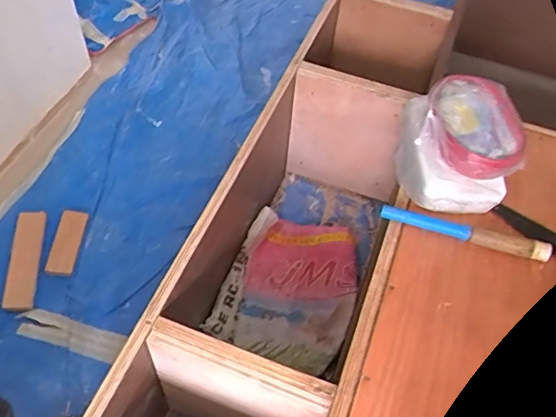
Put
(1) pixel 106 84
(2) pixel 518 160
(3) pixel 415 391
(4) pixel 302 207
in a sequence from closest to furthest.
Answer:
(3) pixel 415 391 → (2) pixel 518 160 → (4) pixel 302 207 → (1) pixel 106 84

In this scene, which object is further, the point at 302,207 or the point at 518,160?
the point at 302,207

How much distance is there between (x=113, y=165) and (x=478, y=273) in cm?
86.9

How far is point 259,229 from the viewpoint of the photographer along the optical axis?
106.9cm

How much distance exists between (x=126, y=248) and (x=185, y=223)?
13.2cm

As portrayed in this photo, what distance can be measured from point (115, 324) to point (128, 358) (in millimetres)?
369

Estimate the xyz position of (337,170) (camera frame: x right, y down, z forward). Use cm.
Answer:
(12.6, -8.1, 112.9)

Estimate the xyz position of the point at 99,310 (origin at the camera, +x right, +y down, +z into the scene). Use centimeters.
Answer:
(-34.9, 20.0, 104.3)

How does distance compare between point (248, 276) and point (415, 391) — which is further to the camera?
point (248, 276)

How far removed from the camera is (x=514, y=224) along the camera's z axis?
0.811 metres

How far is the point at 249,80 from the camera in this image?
4.898 feet

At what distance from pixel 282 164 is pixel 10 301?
2.051 feet

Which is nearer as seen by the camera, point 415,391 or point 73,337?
point 415,391

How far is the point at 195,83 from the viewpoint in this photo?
1.442 m

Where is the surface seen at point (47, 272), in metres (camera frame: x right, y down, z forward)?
(-0.471, 0.131, 1.088)

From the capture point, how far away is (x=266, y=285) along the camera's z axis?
1.076 m

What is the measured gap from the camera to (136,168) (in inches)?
49.47

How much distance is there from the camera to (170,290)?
29.78 inches

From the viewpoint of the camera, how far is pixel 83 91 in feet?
4.650

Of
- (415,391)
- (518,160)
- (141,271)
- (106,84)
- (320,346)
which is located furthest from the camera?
(106,84)

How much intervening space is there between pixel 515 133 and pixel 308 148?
438 mm

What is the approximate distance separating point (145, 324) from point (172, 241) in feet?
1.327

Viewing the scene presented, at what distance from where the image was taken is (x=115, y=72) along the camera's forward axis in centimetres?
146.4
